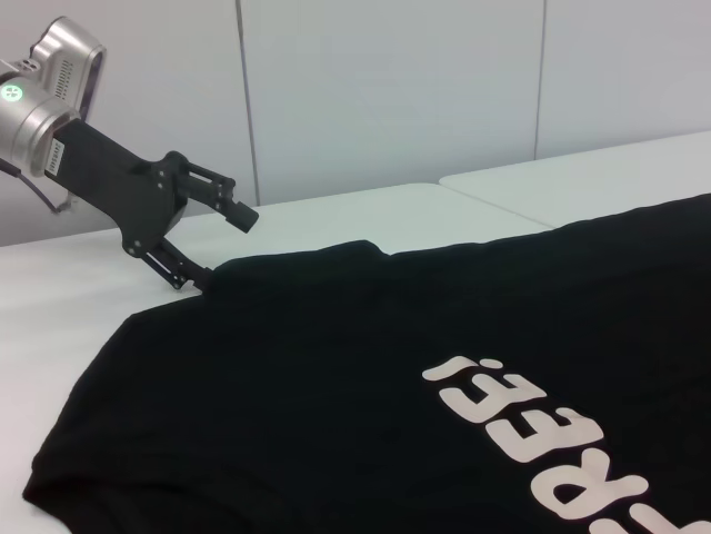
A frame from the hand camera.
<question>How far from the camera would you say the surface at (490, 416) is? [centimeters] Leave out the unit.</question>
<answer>35.0</answer>
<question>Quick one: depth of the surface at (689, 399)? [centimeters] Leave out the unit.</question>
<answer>36.1</answer>
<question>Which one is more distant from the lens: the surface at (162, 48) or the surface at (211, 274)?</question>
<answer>surface at (162, 48)</answer>
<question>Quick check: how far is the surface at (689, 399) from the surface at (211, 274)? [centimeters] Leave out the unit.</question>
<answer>34.5</answer>
